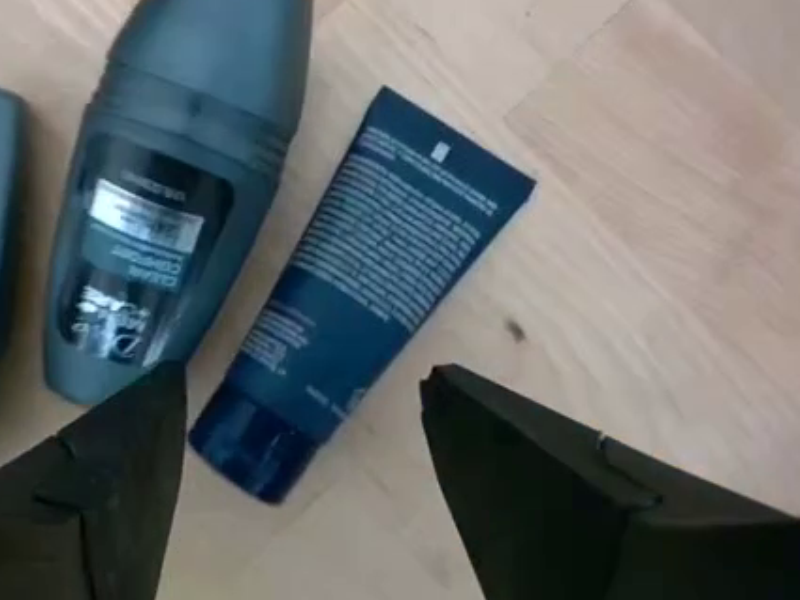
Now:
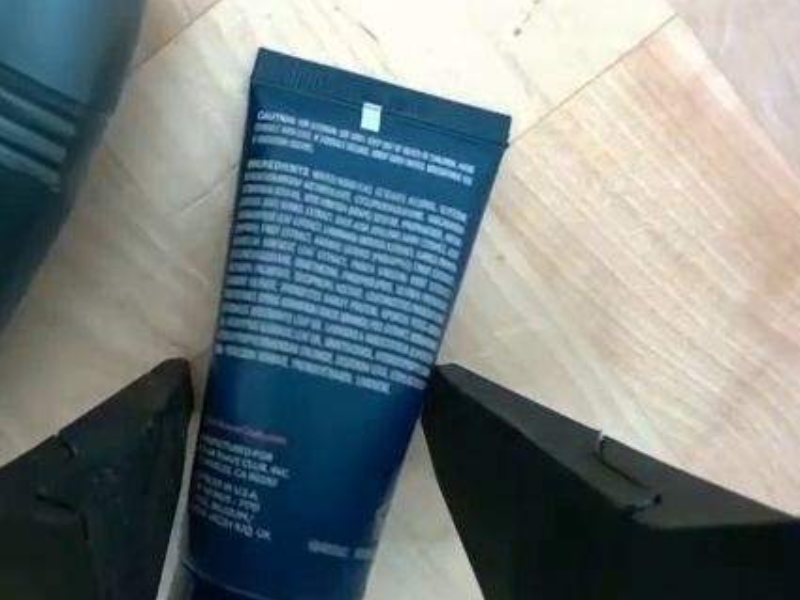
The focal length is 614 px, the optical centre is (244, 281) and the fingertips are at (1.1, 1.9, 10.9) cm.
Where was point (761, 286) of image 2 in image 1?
[740, 170]
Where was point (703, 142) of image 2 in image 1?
[678, 70]
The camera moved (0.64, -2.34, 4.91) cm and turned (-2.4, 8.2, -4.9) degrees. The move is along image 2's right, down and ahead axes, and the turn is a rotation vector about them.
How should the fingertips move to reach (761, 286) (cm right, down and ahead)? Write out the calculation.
Same point in image 1: (740, 170)
Lens distortion: small
Corrected for the turn = (740, 170) rotated by (2.4, -8.2, 4.9) degrees = (619, 191)
Parallax in x = 619 - 761 = -142 px
Pixels from centre = 619 - 244 = 375 px
Depth = (focal length * move right - pixels from centre * move ahead) / parallax = (614 * 0.64 - 375 * 4.91) / (-142) = (392.96 - 1841.25) / (-142) = -1448.29 / (-142) = 10.2 cm
Right of the camera = (x - centre x) * depth / focal length = (761 - 244) * 10.2 / 614 = 8.6 cm
Down from the camera = (y - centre y) * depth / focal length = (286 - 281) * 10.2 / 614 = 0.1 cm
From the fingertips = (right, down, depth) - fingertips = (8.6, 0.1, 10.2) - (1.1, 1.9, 10.9) = (7.5, -1.8, -0.7) cm
Between the fingers? no
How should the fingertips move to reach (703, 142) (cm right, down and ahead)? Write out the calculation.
Same point in image 1: (678, 70)
Lens distortion: small
Corrected for the turn = (678, 70) rotated by (2.4, -8.2, 4.9) degrees = (578, 92)
Parallax in x = 578 - 703 = -125 px
Pixels from centre = 578 - 244 = 334 px
Depth = (focal length * move right - pixels from centre * move ahead) / parallax = (614 * 0.64 - 334 * 4.91) / (-125) = (392.96 - 1639.94) / (-125) = -1246.98 / (-125) = 10.0 cm
Right of the camera = (x - centre x) * depth / focal length = (703 - 244) * 10.0 / 614 = 7.5 cm
Down from the camera = (y - centre y) * depth / focal length = (142 - 281) * 10.0 / 614 = -2.3 cm
From the fingertips = (right, down, depth) - fingertips = (7.5, -2.3, 10.0) - (1.1, 1.9, 10.9) = (6.4, -4.2, -0.9) cm
Between the fingers? no
